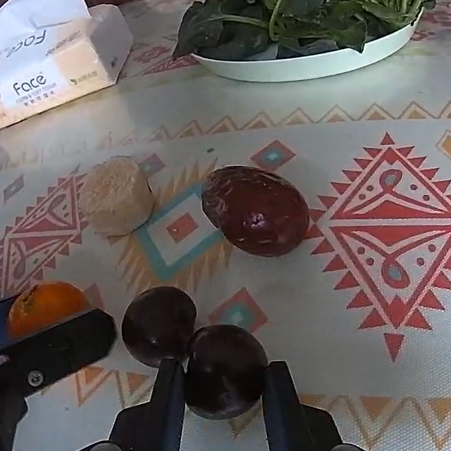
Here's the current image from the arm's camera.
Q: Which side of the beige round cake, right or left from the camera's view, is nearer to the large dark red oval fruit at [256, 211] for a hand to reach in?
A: Right.
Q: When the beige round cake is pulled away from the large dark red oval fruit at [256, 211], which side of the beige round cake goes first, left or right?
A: Left.
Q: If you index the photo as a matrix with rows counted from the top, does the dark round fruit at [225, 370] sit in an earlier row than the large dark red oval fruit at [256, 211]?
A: No.
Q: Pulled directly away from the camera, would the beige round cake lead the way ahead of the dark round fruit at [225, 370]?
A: Yes.
